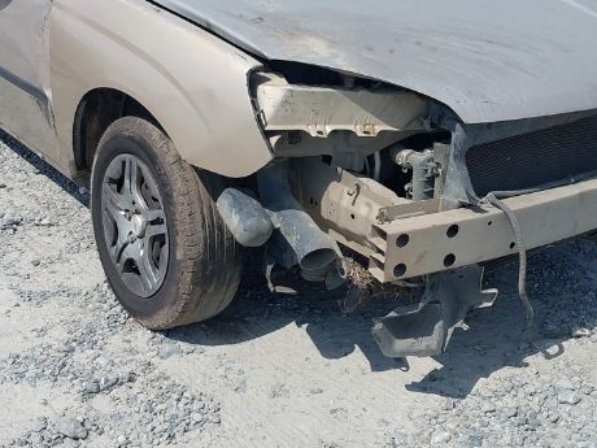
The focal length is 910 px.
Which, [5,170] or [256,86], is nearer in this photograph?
[256,86]

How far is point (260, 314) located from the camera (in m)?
3.68

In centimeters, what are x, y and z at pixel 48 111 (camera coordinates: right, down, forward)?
(-105, -47, 381)

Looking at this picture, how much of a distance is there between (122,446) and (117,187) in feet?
3.43

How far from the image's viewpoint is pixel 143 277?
3463 millimetres

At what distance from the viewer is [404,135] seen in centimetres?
294

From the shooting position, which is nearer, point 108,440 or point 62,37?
point 108,440

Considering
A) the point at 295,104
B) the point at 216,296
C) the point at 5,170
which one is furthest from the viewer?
the point at 5,170

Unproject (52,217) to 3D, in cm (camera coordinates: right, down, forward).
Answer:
(-120, -3, 443)

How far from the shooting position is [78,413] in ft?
10.1

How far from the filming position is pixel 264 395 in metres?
3.20

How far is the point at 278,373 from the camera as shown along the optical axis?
332 centimetres

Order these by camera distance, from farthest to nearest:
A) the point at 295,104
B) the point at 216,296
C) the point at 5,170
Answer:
the point at 5,170
the point at 216,296
the point at 295,104

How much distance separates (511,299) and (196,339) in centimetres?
132

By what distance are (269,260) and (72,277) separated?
119 cm

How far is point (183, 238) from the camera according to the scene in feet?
10.3

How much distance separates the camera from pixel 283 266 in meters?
3.07

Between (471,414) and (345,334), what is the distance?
631 millimetres

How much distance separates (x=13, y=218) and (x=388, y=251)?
2363mm

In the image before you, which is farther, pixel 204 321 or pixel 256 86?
pixel 204 321

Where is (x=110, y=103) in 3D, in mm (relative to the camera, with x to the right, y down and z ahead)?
(-736, -474, 3566)

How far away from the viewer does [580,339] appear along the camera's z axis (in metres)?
3.54

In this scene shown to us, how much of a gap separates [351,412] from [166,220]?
0.92 m
